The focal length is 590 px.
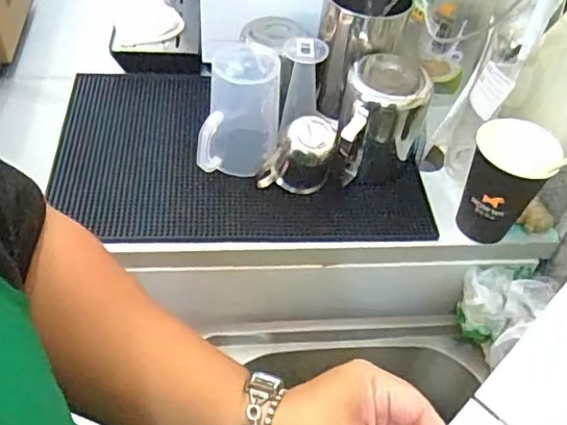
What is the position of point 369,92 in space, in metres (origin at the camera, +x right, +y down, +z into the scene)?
(0.095, -0.133, 0.650)

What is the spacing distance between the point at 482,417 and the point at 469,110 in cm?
50.6

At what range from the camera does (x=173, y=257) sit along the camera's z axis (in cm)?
65.6

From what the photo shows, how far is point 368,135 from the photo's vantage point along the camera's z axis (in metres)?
0.70

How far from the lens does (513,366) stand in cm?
32.2

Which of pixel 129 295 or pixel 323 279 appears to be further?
pixel 323 279

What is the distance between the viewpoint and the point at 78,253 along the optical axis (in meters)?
0.35

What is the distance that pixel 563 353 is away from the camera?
31.9 cm

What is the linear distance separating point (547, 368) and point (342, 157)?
428 mm

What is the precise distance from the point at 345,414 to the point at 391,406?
0.03 meters

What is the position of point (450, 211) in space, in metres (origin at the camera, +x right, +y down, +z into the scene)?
(0.204, -0.001, 0.720)

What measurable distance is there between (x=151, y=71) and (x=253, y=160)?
26.1 centimetres

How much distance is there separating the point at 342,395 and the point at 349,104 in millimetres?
416

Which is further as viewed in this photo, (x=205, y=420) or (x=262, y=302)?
(x=262, y=302)

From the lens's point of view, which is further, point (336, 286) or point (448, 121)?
point (448, 121)

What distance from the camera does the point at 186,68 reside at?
839mm

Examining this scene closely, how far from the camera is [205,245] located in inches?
25.42

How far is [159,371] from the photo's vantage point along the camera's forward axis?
326 millimetres

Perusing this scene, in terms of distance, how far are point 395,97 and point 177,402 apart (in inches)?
16.73

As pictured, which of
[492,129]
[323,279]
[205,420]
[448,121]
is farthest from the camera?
[448,121]

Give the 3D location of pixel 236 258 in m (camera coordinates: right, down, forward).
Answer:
(-0.053, 0.052, 0.662)

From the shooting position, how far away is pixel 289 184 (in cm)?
70.7

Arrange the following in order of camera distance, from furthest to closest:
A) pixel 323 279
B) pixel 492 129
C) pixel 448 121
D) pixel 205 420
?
pixel 448 121 → pixel 323 279 → pixel 492 129 → pixel 205 420
